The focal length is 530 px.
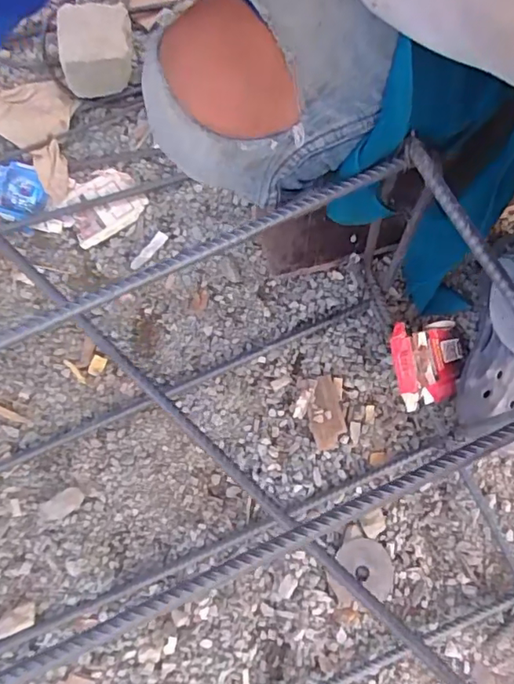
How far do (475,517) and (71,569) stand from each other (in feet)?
1.36

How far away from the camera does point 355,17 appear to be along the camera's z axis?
32.3cm

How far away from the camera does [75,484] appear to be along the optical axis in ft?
1.85

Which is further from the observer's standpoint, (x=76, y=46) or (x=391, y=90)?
(x=76, y=46)

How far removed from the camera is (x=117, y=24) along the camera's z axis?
66.1cm

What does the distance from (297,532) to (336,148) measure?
244mm

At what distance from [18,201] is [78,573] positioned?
1.437 ft

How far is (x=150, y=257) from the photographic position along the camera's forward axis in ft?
2.12

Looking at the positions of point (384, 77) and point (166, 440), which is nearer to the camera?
point (384, 77)

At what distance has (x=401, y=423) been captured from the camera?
0.59m

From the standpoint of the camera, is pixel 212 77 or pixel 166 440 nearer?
pixel 212 77

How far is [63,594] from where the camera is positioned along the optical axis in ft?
1.74

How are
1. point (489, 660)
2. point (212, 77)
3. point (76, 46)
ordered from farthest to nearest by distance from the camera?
point (76, 46), point (489, 660), point (212, 77)

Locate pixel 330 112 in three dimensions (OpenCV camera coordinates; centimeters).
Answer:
(4.7, -14.5, 33.6)

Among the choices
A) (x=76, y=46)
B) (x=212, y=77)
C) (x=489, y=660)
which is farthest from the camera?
(x=76, y=46)

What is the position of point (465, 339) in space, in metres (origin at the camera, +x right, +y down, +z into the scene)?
(0.239, -0.003, 0.606)

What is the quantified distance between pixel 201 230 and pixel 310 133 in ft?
1.11

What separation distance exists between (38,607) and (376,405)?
40.1 centimetres

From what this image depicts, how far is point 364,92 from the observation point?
1.111 ft

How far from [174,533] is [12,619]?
170 millimetres

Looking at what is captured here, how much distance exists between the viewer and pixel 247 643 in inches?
20.73

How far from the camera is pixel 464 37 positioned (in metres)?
0.26

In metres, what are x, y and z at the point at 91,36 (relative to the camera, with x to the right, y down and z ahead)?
(-0.200, -0.369, 0.643)
